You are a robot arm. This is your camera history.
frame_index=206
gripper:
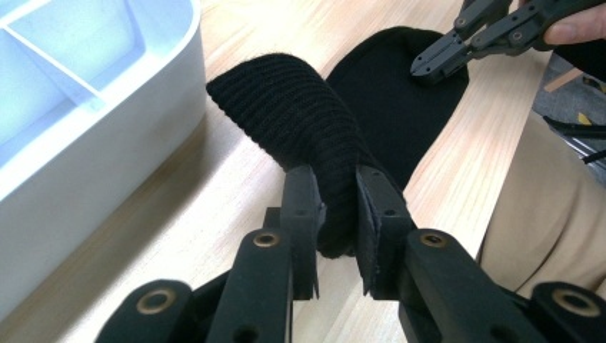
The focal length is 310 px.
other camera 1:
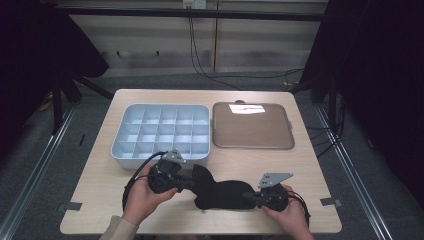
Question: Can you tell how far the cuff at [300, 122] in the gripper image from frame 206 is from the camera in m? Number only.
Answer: 0.111

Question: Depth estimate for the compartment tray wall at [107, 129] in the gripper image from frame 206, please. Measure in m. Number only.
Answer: 0.114

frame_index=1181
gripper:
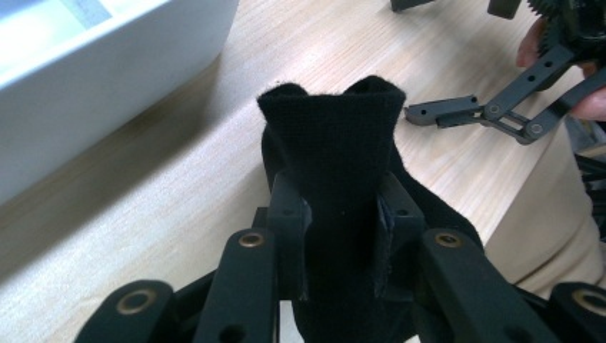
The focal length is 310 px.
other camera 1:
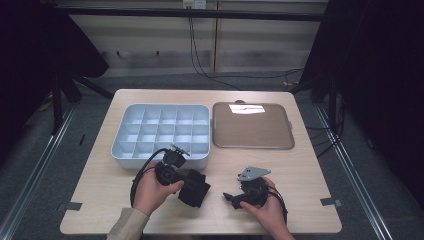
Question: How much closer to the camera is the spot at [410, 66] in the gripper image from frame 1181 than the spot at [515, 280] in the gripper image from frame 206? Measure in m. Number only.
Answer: 0.112

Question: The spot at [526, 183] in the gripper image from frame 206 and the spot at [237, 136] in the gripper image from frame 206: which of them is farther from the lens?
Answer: spot at [526, 183] in the gripper image from frame 206

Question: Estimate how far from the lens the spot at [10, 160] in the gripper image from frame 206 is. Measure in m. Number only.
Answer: 0.167

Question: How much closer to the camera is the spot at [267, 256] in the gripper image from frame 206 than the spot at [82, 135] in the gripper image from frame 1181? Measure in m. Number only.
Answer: 0.049

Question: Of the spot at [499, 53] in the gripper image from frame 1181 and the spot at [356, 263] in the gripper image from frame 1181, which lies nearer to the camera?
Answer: spot at [356, 263] in the gripper image from frame 1181

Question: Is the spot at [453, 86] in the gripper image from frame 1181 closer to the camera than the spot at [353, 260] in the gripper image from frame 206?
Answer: No.

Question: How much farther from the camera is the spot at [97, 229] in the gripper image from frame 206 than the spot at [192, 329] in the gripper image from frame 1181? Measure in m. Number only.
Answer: 0.106

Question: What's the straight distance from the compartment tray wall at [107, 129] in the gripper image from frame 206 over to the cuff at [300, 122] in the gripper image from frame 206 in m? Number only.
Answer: 0.072

